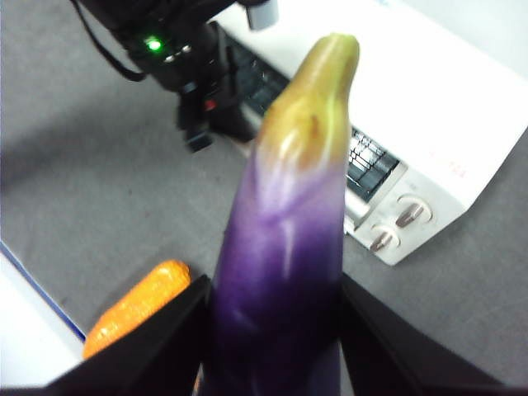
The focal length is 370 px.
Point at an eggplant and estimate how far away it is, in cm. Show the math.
Location: (289, 232)
Edges: (231, 212), (343, 218)
Size in the image = sqrt((343 - 231)^2 + (218 - 212)^2) = 112 px
Physical size: about 2.9 cm
Depth = focal length * physical size / size in the image = 370 * 2.9 / 112 = 9.6 cm
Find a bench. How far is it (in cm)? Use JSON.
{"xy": [100, 165], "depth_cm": 52.6}
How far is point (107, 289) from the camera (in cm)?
44.9
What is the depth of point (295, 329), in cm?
8.8
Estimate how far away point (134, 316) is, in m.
0.40
